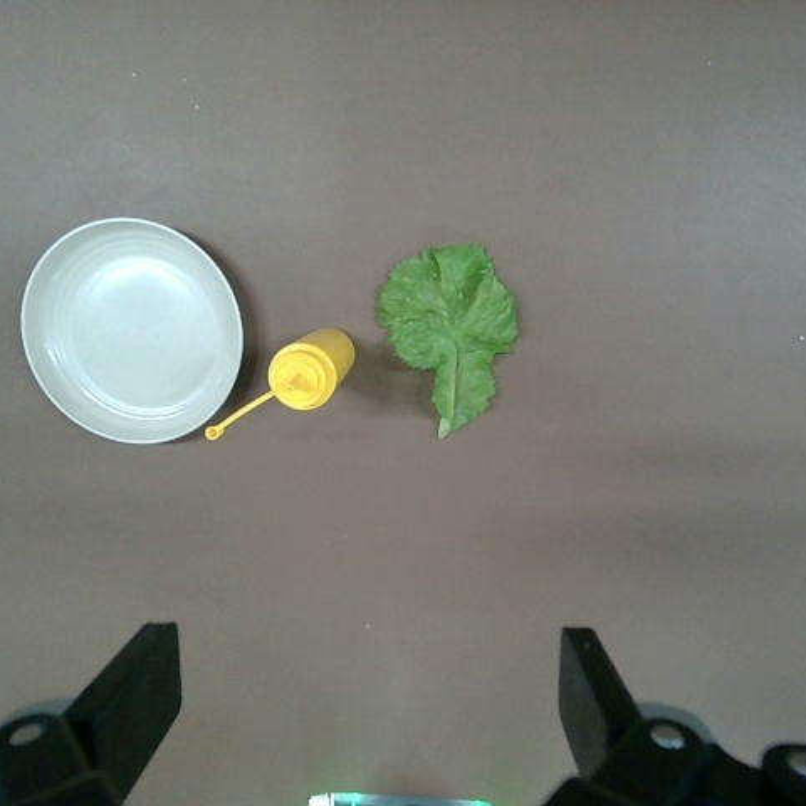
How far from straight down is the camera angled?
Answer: ~12°.
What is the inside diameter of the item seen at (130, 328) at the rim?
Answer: ~7.3 inches.
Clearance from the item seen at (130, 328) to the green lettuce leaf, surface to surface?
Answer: ~4.7 inches.
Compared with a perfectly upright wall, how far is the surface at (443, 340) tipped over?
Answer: ~80°.
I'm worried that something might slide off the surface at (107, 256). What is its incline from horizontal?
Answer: ~18°.
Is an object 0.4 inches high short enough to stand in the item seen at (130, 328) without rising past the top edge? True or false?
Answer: True.
